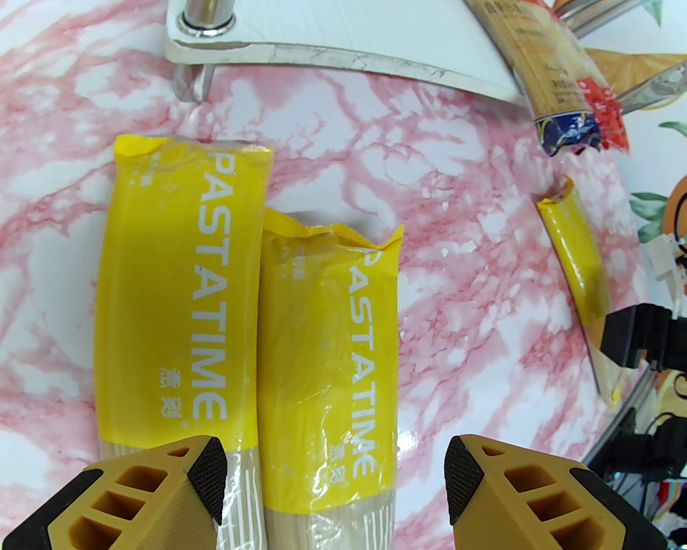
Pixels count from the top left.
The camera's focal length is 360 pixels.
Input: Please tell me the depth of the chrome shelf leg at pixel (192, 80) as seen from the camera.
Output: I'd say 17.2 cm.
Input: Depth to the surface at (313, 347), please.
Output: About 17.1 cm from the camera.
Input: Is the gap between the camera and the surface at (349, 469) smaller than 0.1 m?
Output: no
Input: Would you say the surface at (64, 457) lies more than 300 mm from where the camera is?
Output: no
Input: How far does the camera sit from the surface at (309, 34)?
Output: Looks like 15.8 cm.
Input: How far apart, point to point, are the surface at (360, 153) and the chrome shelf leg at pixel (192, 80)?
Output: About 12.2 cm, straight-line.
